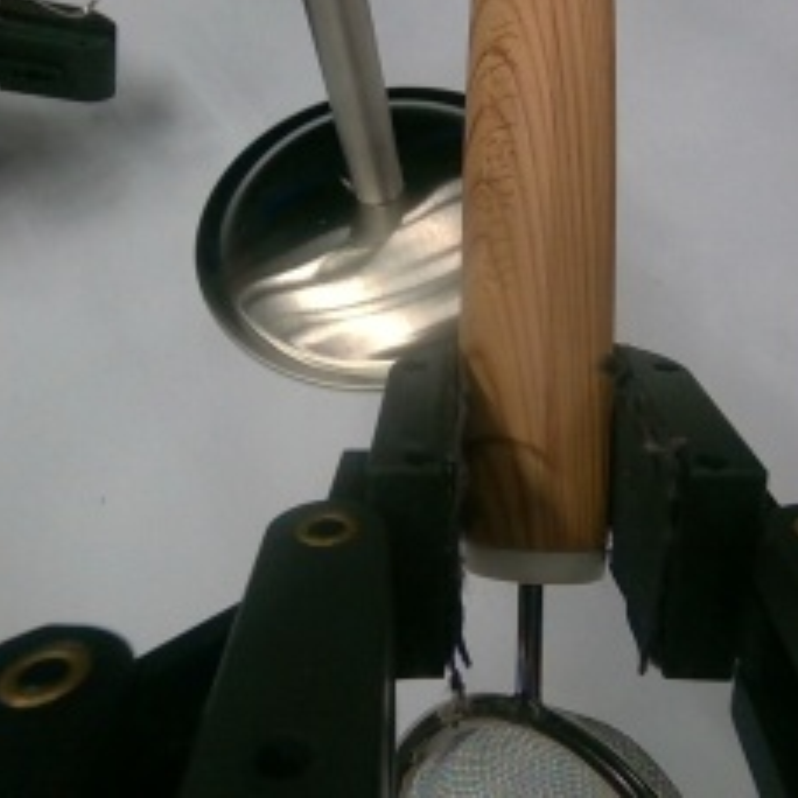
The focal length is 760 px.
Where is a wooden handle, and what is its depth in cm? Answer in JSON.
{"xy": [537, 141], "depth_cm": 10.5}
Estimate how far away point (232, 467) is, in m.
0.247
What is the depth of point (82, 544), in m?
0.238
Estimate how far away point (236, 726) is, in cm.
5.0
